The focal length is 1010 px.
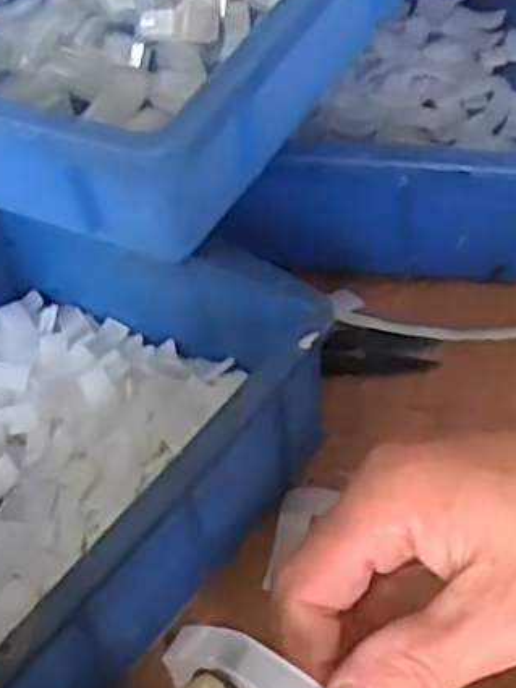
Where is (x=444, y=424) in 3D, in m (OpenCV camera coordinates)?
(0.080, 0.036, 0.434)

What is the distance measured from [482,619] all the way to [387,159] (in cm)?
23.4

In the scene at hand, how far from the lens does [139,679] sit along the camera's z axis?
1.161 feet

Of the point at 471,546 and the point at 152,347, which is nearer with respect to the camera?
the point at 471,546

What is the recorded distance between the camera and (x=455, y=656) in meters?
0.247

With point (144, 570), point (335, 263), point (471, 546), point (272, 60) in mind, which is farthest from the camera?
point (335, 263)

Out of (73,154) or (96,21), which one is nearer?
(73,154)

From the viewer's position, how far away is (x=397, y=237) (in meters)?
0.469

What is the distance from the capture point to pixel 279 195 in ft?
1.503

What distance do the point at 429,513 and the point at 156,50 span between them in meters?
0.289

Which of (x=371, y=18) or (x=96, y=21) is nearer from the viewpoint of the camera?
(x=371, y=18)

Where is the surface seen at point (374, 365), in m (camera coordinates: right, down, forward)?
(0.052, 0.010, 0.455)

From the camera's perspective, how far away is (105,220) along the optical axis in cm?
38.8

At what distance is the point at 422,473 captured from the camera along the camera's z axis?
0.254m

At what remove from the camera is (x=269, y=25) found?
1.237 ft

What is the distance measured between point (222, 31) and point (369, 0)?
7.0 cm

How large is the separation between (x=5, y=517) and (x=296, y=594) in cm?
18.5

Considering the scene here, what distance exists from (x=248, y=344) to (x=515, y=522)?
0.591 ft

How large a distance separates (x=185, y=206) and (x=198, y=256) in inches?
1.08

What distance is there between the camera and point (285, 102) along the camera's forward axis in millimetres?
393

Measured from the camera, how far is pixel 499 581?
0.806 feet

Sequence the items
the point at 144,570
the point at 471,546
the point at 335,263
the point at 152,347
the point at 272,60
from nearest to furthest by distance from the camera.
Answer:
1. the point at 471,546
2. the point at 144,570
3. the point at 272,60
4. the point at 152,347
5. the point at 335,263

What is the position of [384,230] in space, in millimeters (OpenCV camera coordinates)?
(57, -50, 467)
